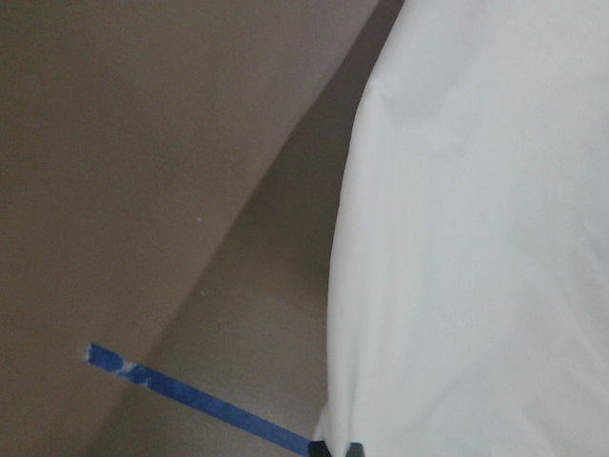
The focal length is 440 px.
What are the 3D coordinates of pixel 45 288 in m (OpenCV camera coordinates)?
(-0.126, 0.028, 0.215)

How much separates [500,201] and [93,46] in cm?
24.3

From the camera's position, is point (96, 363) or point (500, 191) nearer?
point (96, 363)

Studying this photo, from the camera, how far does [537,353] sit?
27.1cm

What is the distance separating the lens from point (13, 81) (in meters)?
0.206

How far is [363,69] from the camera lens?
25.3cm

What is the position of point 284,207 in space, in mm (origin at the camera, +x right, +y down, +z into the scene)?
(-12, -13, 245)

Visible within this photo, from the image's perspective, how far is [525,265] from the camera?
0.913 feet

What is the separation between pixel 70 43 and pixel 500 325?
0.278 meters

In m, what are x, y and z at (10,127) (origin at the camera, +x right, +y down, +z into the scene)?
(-0.138, -0.049, 0.207)

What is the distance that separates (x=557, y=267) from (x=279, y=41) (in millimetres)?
223

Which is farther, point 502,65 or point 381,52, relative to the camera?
point 502,65

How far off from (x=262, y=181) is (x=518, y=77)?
0.586ft

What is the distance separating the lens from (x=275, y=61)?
23.9 cm

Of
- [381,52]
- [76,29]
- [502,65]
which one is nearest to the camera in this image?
[76,29]

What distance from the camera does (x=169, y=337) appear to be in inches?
9.17

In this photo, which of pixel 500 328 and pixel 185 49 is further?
pixel 500 328

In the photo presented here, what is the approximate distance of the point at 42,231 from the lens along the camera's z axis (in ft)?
0.698

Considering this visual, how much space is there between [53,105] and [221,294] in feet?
0.406

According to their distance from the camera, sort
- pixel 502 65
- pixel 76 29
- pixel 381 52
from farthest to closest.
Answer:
pixel 502 65 → pixel 381 52 → pixel 76 29

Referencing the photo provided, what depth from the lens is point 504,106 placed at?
0.916 feet

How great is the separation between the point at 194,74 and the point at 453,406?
230 millimetres

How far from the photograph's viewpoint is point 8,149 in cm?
20.7
